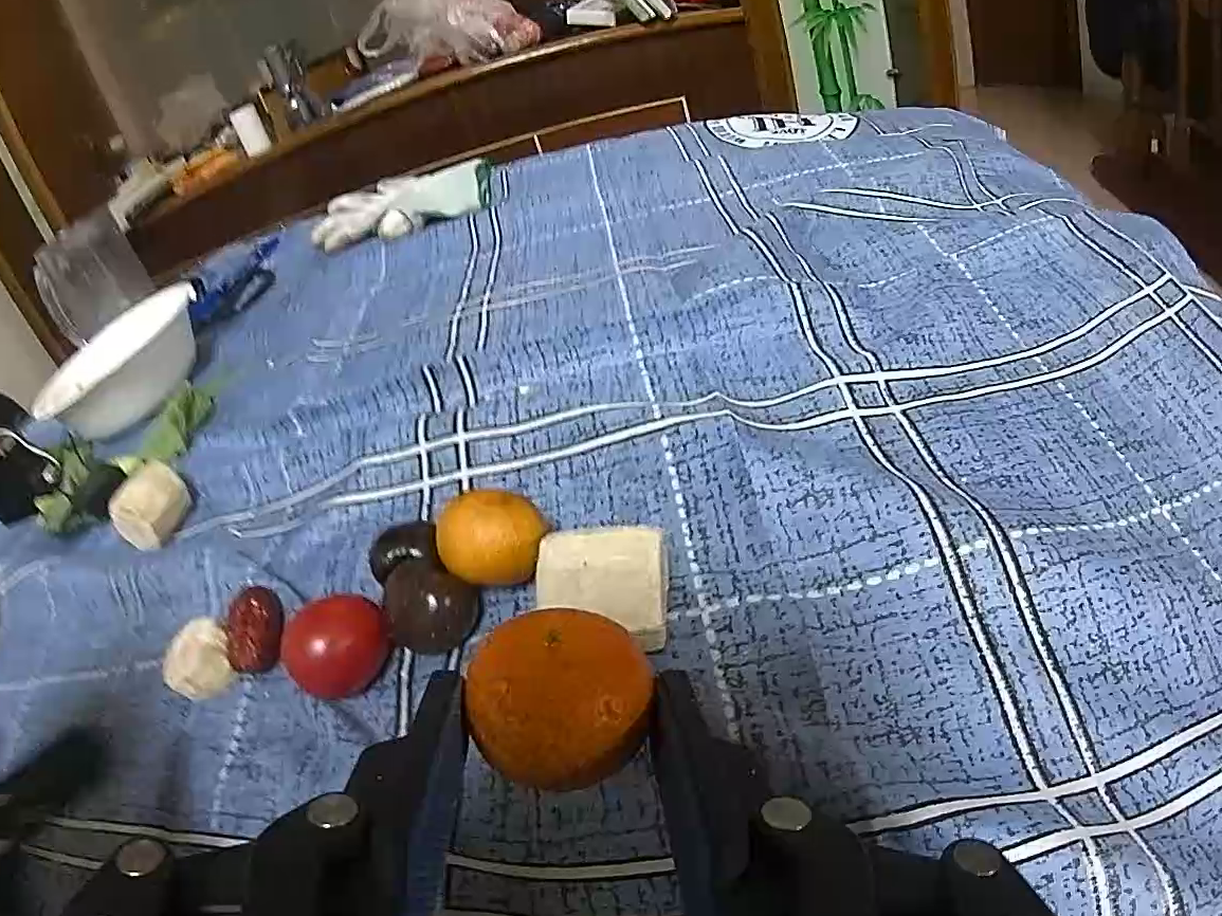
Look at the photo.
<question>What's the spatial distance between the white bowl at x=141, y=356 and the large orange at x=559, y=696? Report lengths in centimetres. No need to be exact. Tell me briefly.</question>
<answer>The white bowl at x=141, y=356 and the large orange at x=559, y=696 are 38 centimetres apart.</answer>
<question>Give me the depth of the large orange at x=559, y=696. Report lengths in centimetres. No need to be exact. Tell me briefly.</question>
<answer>The distance between the lens and the large orange at x=559, y=696 is 10 centimetres.</answer>
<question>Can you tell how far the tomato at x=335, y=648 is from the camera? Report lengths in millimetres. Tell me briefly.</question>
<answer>The camera sees the tomato at x=335, y=648 at a depth of 170 millimetres.</answer>
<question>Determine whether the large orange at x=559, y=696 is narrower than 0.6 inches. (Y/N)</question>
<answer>N</answer>
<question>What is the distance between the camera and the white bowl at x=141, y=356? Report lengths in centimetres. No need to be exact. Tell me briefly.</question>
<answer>The depth of the white bowl at x=141, y=356 is 35 centimetres.</answer>
